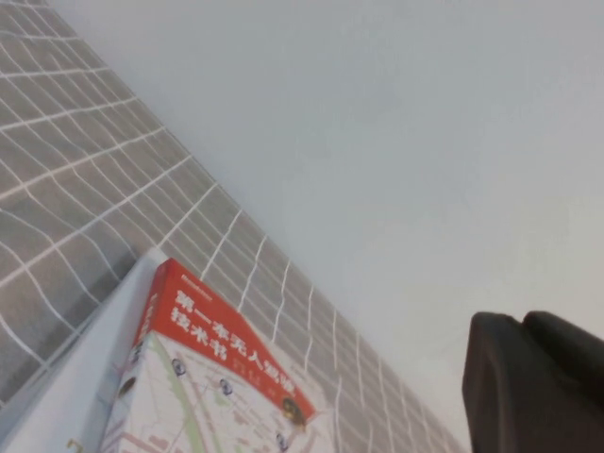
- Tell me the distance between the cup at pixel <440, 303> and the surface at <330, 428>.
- I can't spot any cup.
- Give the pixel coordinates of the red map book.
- <212, 344>
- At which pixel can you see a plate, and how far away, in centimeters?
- There isn't a plate in this view.
